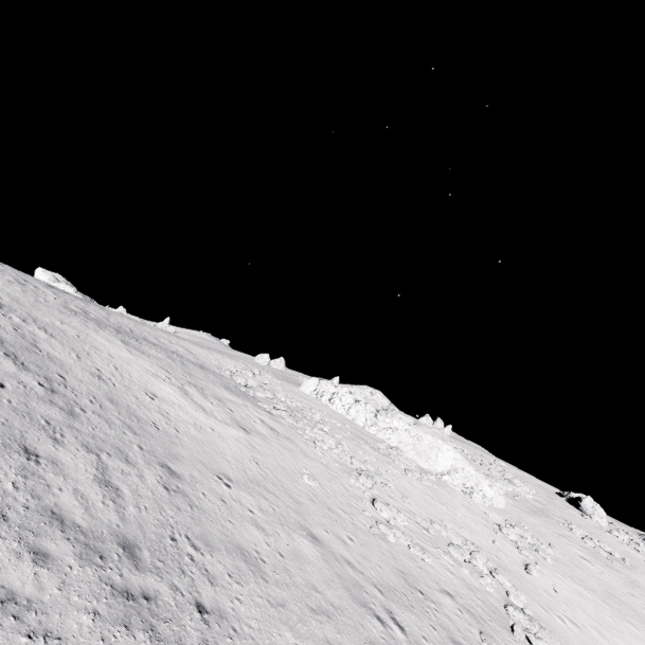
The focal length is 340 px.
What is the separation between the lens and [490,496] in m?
32.8

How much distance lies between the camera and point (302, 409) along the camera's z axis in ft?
109

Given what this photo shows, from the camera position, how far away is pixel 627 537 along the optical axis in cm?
4442

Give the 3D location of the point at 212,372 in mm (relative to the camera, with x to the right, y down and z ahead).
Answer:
(-9814, 4583, 30334)

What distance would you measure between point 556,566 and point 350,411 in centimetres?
2164

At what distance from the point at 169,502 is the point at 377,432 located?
2962cm

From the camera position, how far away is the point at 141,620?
269 inches

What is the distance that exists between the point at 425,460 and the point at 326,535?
22716 millimetres

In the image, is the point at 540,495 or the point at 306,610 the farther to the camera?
the point at 540,495

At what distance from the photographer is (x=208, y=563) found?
30.9 feet

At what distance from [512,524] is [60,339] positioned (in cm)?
3637

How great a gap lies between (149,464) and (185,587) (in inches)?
191

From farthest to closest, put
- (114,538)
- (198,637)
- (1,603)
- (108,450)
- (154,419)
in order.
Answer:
(154,419) → (108,450) → (114,538) → (198,637) → (1,603)

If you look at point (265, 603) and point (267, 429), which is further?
point (267, 429)

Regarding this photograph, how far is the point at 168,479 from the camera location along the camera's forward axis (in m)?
11.9

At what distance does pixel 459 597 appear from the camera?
17.0m

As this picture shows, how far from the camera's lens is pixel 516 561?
24338mm

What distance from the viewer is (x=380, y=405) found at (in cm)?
4119

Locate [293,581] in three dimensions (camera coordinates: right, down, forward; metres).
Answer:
(-0.92, 8.47, 11.01)

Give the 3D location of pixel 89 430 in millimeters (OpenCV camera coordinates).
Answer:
(-7953, 3744, 11645)

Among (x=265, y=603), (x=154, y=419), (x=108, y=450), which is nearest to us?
(x=265, y=603)

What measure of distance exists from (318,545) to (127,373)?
1336 cm
